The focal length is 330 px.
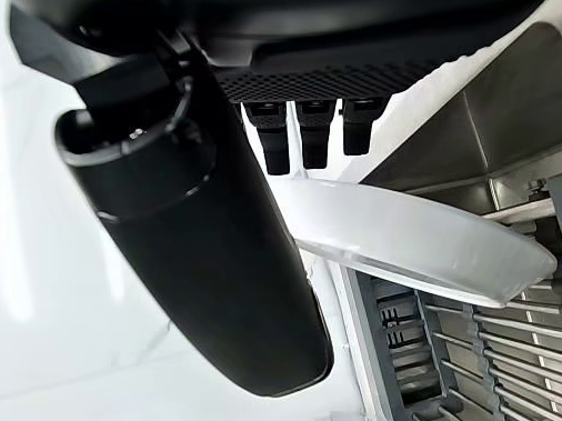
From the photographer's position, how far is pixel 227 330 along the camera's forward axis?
7.2 cm

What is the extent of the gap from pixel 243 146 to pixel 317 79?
0.083 ft

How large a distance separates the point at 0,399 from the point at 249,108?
66.1 cm

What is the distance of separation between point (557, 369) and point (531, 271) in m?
0.14

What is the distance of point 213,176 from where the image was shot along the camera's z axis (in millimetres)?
56

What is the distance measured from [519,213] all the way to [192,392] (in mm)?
538

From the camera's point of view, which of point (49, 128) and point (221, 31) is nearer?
point (221, 31)

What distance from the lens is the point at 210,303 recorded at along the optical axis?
0.219ft

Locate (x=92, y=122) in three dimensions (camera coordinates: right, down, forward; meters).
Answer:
(-0.030, -0.014, 0.054)

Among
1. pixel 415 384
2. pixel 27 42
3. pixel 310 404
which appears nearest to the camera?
pixel 27 42

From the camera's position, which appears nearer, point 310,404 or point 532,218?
point 532,218

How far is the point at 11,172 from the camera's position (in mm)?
550

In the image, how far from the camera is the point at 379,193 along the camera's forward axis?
0.481ft

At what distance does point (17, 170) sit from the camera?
551mm

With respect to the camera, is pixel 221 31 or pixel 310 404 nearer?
pixel 221 31

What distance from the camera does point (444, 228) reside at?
0.14 metres

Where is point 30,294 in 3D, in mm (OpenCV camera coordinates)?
(-395, 133, 533)

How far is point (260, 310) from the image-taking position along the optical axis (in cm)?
7.1

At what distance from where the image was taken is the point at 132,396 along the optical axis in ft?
1.75

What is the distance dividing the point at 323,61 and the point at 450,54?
23 millimetres

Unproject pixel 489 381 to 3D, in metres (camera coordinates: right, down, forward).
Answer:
(0.202, 0.166, 0.318)

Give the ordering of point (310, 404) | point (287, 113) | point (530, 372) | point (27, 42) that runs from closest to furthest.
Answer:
point (27, 42) < point (287, 113) < point (530, 372) < point (310, 404)
